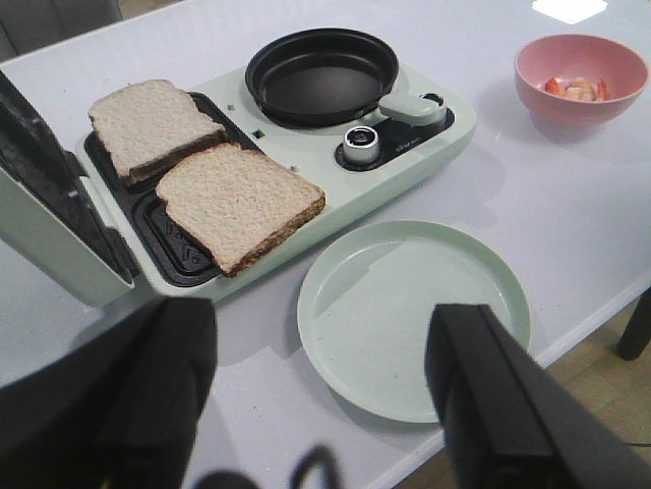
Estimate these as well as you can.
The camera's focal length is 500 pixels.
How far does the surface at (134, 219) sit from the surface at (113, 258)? roughly 9.0 cm
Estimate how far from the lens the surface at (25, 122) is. roughly 44.3 cm
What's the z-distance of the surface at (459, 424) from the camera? roughly 9.0 cm
